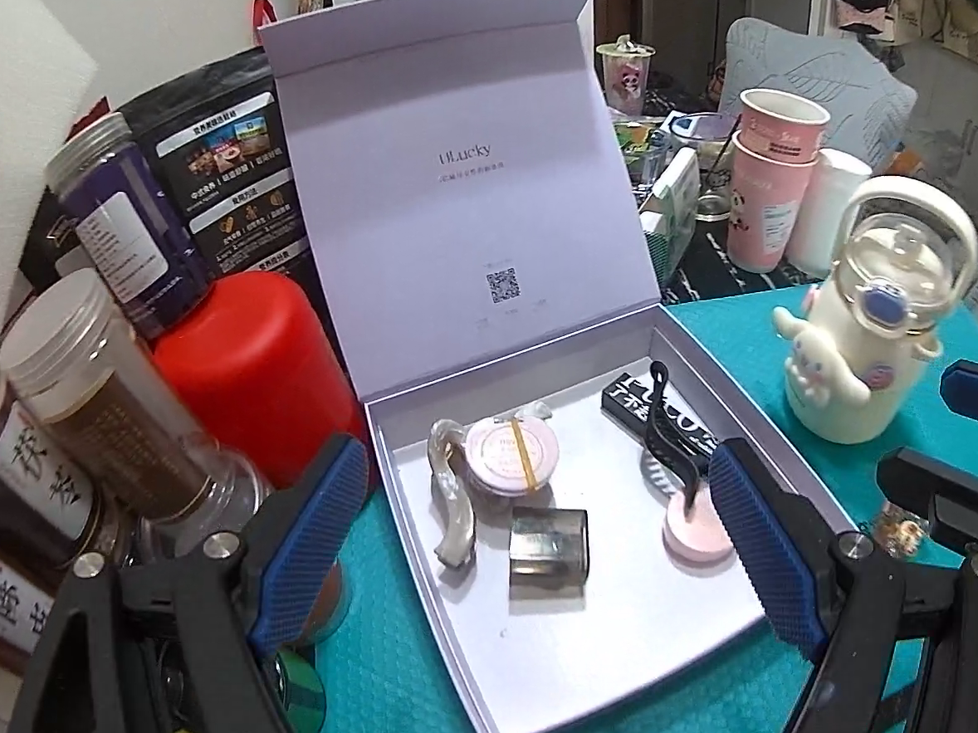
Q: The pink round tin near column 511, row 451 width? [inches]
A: About 2.1 in across.
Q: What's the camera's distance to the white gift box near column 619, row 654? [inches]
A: 9.0 in from the camera.
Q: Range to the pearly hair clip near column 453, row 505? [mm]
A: 270 mm from the camera.
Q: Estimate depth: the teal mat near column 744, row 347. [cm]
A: I'd say 39.9 cm.
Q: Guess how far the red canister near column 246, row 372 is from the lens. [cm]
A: About 21.4 cm from the camera.
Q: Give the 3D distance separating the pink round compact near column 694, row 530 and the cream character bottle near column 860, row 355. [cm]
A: About 14.4 cm.
